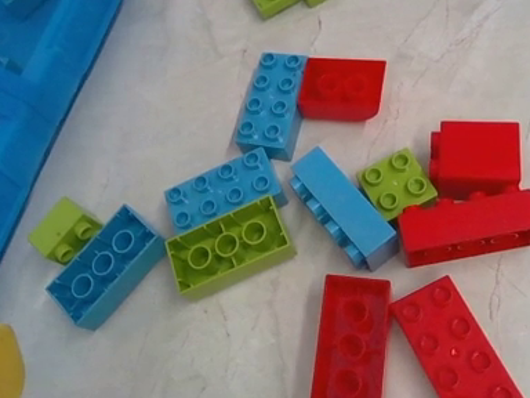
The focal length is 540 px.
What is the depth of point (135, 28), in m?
0.404
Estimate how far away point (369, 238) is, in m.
0.261
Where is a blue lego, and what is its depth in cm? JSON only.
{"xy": [104, 263], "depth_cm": 30.5}
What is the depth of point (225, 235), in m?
0.291
